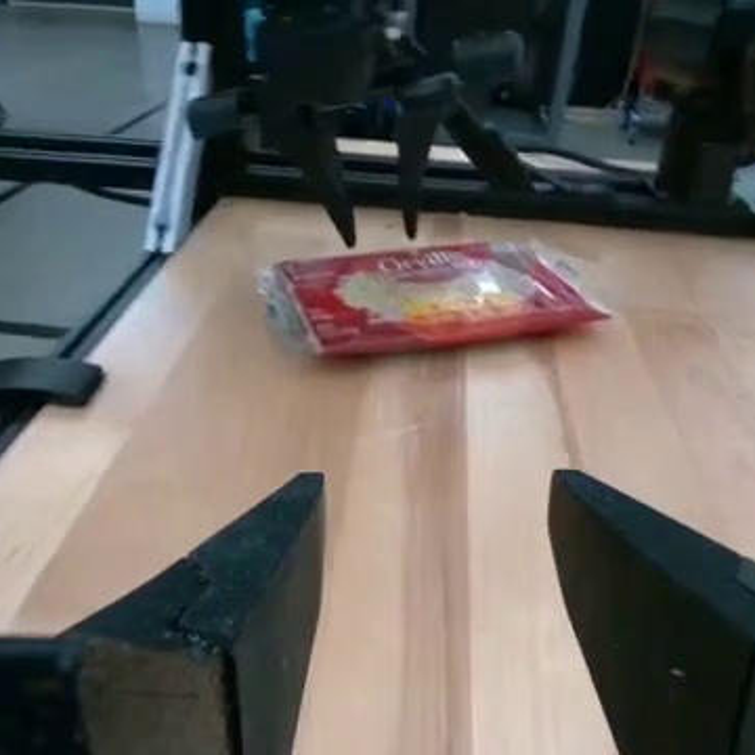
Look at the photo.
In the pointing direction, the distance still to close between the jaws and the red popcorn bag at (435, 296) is 25.1 centimeters.
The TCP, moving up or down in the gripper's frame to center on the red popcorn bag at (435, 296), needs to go 2.8 centimeters down.
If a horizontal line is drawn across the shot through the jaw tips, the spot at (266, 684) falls below it.
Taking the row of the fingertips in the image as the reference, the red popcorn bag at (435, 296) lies above it.
